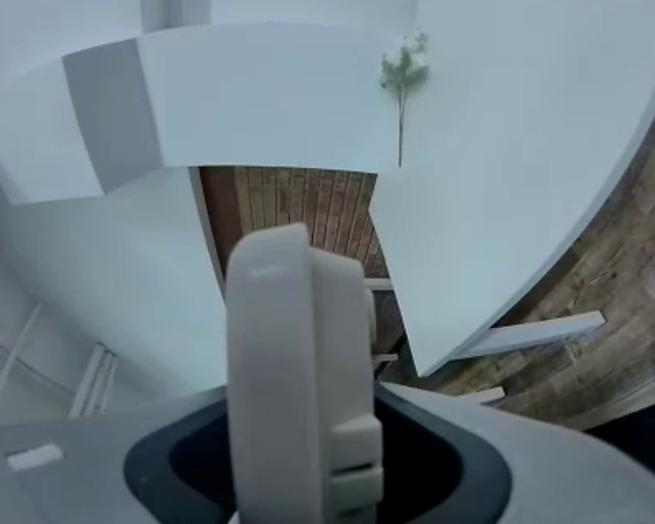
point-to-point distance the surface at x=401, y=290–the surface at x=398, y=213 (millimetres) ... 209
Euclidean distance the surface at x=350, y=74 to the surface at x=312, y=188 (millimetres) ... 501
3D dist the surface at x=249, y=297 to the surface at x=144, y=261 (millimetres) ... 1372
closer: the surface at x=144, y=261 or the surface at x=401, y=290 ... surface at x=401, y=290
